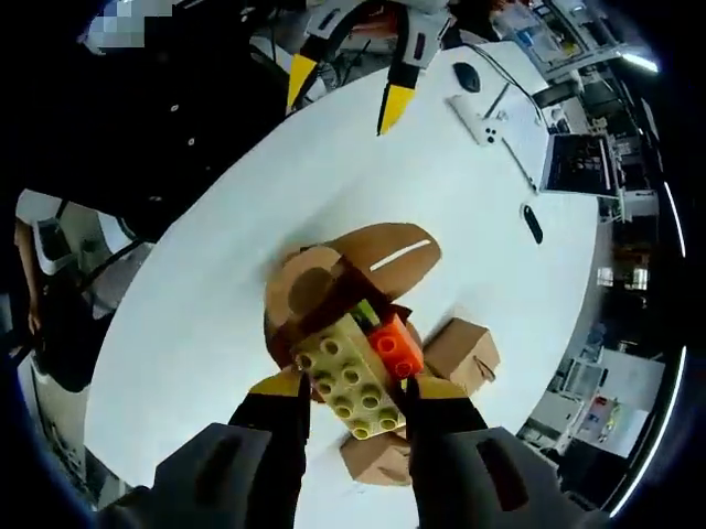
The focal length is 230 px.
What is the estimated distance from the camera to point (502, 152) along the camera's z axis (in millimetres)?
431

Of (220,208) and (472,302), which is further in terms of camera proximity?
(472,302)

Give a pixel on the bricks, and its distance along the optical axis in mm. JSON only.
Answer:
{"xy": [353, 380], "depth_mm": 91}

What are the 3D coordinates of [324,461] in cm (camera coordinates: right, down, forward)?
(-6.2, 36.4, 31.7)

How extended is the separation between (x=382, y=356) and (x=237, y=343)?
0.802ft

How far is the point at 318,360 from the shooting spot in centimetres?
9.4

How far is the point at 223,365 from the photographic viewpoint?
0.857 ft

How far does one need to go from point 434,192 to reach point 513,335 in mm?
412

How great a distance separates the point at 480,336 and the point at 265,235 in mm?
339

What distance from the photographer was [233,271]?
0.869ft

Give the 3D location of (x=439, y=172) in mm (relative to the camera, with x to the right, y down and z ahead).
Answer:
(141, -163, 363)

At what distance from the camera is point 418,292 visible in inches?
14.08

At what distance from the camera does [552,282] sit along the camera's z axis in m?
0.544

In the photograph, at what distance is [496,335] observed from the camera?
17.46 inches

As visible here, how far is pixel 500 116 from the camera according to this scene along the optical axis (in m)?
0.411

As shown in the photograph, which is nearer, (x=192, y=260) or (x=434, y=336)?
(x=192, y=260)

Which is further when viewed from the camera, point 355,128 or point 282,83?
point 282,83

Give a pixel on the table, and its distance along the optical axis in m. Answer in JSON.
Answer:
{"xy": [199, 309], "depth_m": 0.249}

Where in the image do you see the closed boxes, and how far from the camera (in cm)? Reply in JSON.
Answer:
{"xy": [458, 358], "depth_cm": 30.4}

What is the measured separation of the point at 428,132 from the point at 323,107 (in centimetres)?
18.9

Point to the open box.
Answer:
(353, 276)
